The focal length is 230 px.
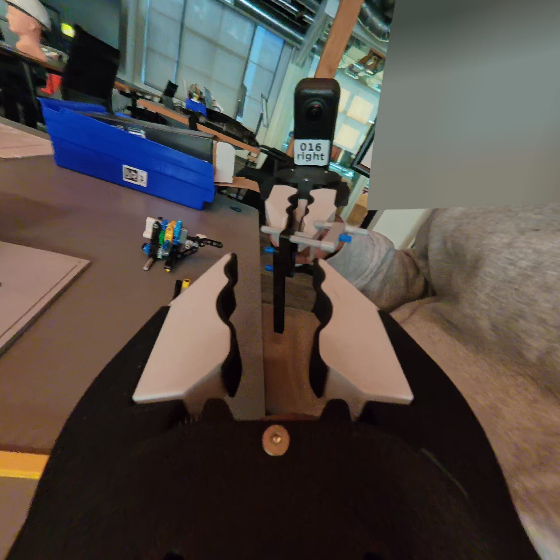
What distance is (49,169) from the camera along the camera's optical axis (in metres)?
0.415

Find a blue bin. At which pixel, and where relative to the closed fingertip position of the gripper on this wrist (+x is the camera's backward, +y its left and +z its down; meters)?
(121, 151), offset (-0.277, 0.290, -0.220)

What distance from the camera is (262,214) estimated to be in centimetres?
240.5

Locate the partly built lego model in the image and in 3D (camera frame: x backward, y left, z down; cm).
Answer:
(169, 239), at (-29.4, 13.8, -5.0)

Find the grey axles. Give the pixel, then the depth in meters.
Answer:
(311, 242), 0.158 meters

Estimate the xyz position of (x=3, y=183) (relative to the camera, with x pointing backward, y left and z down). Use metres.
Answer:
(-0.329, 0.388, -0.135)

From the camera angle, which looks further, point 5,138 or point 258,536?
point 5,138

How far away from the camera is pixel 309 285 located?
191.6 centimetres

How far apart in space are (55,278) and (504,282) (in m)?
0.396

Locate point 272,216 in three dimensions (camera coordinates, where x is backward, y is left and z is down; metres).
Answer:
(-0.195, 0.006, -0.053)

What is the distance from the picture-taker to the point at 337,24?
213.8cm

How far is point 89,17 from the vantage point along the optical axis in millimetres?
4024

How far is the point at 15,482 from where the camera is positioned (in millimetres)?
120

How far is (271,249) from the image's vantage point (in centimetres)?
18.0

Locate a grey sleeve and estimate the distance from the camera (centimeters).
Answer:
[454,272], 23.5 centimeters

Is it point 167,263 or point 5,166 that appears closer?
point 167,263

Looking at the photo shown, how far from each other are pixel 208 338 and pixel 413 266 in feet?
1.110

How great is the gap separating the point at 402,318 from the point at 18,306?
0.373 meters

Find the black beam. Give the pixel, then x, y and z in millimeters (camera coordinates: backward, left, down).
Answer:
(278, 288), at (-185, 1, 6)

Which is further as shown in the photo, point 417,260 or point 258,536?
point 417,260

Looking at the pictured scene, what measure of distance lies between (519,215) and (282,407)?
0.259 m

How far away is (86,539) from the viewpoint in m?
0.038
